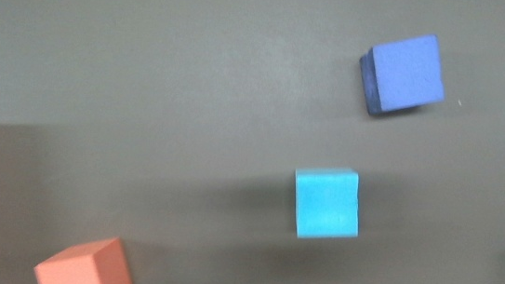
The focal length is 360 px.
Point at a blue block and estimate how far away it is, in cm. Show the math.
Location: (402, 78)
Edge pixels: (396, 42), (408, 107)
Apparent span = √((408 − 396)² + (107 − 42)²) = 66 px
Physical span ≈ 5.9 cm
Distance from the camera = focal length × physical span ÷ apparent span = 360 × 5.9 ÷ 66 = 32.2 cm
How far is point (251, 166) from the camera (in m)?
0.403
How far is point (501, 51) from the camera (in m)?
0.382
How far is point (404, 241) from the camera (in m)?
0.416
